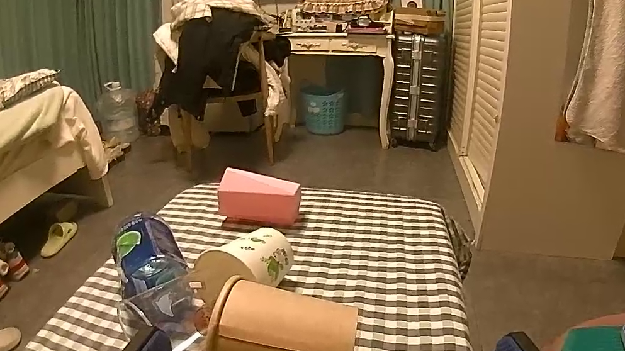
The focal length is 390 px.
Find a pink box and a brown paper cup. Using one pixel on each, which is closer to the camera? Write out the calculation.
Pink box: pixel (252, 198), depth ≈ 45.7 cm
Brown paper cup: pixel (277, 346), depth ≈ 21.2 cm
Depths: 21.2 < 45.7
Answer: brown paper cup
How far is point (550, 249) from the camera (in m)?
1.277
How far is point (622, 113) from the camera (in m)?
0.941
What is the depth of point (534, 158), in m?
1.136
